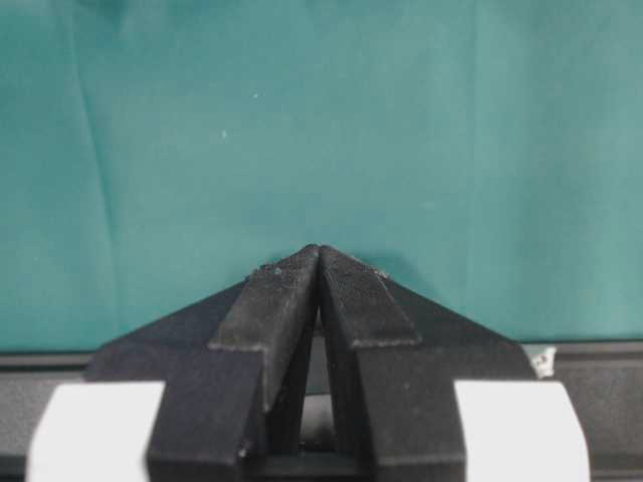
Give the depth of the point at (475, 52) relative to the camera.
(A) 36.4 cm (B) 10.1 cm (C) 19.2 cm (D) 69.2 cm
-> (A) 36.4 cm
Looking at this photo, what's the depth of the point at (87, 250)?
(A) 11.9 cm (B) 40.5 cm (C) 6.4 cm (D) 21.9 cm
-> (B) 40.5 cm
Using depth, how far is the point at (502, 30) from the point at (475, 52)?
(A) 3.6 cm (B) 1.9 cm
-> (B) 1.9 cm
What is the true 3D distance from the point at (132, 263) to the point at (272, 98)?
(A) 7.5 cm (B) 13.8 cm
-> (B) 13.8 cm
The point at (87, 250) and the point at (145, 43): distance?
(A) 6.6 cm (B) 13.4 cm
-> (B) 13.4 cm
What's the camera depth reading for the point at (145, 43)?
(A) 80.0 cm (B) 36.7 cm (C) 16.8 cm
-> (B) 36.7 cm
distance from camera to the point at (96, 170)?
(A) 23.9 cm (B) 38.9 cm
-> (B) 38.9 cm
